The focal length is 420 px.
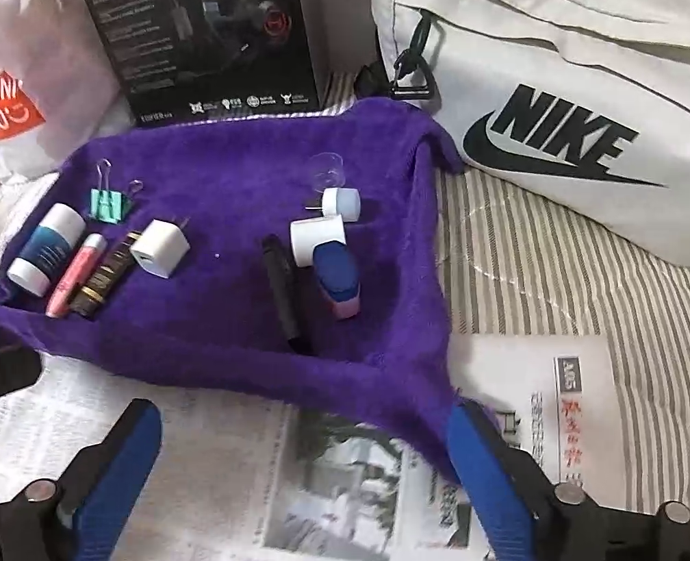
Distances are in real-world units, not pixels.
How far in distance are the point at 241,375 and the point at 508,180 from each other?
231mm

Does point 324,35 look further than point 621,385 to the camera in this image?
Yes

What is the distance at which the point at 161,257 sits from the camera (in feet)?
0.843

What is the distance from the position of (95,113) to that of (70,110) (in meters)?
0.032

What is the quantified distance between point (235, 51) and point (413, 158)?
0.200m

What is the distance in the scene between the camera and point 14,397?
22.5 centimetres

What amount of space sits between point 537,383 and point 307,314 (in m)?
0.133

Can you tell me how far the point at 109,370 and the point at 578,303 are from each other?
29.5 centimetres

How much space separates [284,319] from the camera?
223 millimetres

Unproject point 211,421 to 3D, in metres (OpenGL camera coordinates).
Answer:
(-0.071, -0.076, -0.211)

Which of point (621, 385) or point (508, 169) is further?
point (508, 169)

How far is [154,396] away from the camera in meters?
0.222

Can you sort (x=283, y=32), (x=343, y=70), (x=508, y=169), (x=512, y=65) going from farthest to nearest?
(x=343, y=70)
(x=283, y=32)
(x=508, y=169)
(x=512, y=65)

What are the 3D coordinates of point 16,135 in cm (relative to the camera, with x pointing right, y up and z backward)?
(-34.1, 15.8, -32.4)

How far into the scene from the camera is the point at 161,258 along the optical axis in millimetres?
257

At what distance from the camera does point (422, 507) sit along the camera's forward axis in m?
0.174

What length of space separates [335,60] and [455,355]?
0.359 m

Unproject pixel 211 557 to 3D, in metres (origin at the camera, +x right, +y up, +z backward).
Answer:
(-0.062, -0.135, -0.164)

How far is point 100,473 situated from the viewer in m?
0.066

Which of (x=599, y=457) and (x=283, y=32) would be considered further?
(x=283, y=32)

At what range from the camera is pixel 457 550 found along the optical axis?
6.26 inches

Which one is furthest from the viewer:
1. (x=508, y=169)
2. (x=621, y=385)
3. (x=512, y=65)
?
(x=508, y=169)

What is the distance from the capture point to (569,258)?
0.255m
